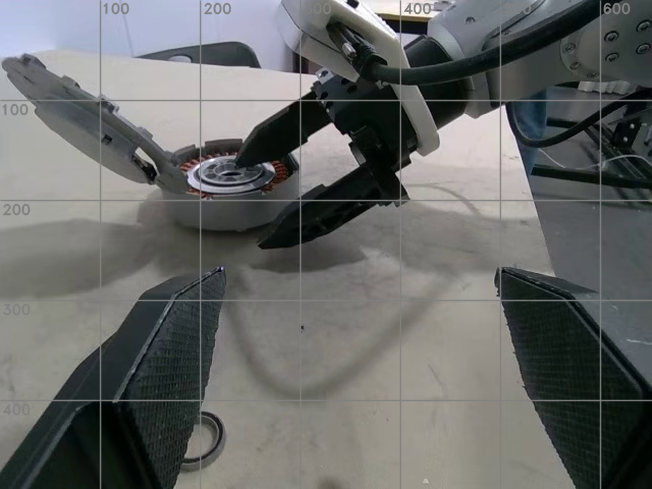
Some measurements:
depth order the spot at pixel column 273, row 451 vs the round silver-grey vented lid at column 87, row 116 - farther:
the round silver-grey vented lid at column 87, row 116
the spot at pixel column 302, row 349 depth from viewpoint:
18.4 cm
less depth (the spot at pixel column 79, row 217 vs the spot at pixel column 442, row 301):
the spot at pixel column 442, row 301
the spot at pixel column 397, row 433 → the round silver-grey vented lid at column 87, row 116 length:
18.6 cm
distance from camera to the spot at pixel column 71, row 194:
29.5 cm
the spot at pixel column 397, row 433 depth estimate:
15.1 cm
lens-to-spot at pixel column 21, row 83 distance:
17.1 cm
